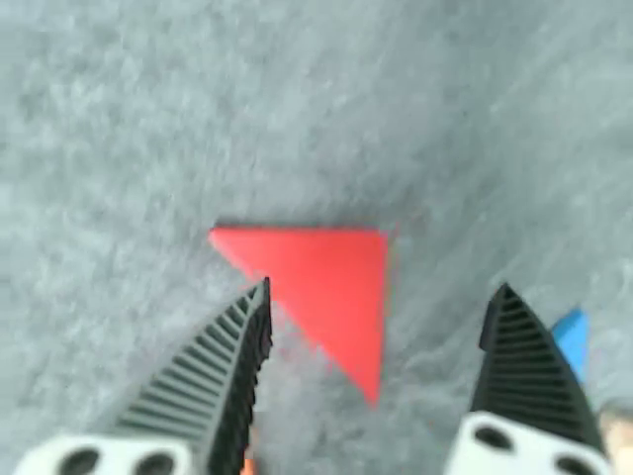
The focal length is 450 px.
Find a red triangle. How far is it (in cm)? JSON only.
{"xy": [326, 272], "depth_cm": 17.8}
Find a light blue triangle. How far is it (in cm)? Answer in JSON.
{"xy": [570, 333], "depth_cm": 19.2}
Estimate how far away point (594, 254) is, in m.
0.20
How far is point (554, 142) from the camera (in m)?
0.18
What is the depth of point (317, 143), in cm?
17.0
